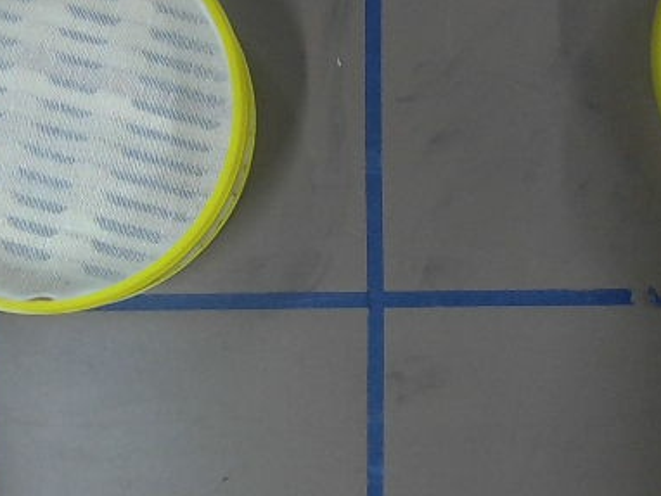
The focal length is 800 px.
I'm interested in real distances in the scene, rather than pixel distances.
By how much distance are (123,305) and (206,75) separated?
147 millimetres

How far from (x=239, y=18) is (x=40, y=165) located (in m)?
0.14

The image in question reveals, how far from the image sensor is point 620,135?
18.84 inches

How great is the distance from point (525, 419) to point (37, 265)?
0.994ft

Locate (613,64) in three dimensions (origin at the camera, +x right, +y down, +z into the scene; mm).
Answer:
(168, -109, 476)

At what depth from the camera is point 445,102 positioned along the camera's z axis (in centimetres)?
47.7

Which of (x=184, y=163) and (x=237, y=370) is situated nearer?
(x=184, y=163)

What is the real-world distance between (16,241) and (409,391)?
9.73 inches

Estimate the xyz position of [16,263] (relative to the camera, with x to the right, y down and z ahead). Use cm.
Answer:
(-18.0, 0.9, 45.6)

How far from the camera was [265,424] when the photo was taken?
488mm

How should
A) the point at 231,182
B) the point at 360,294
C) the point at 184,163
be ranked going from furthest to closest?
1. the point at 360,294
2. the point at 184,163
3. the point at 231,182

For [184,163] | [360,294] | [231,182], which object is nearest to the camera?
[231,182]

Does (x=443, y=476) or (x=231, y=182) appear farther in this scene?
(x=443, y=476)

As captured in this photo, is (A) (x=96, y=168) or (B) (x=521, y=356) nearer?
(A) (x=96, y=168)

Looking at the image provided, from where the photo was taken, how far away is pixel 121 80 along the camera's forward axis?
45.2 cm

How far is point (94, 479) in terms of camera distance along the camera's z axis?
19.32 inches

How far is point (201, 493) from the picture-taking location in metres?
0.49

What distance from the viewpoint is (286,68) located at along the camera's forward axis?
47.6cm

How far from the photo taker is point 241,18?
474mm

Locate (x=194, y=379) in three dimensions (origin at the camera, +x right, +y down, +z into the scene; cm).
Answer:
(-8.3, 8.0, 48.7)

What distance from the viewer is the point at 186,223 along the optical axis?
1.493 ft

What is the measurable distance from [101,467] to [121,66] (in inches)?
9.54

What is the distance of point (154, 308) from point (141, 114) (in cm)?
11.7
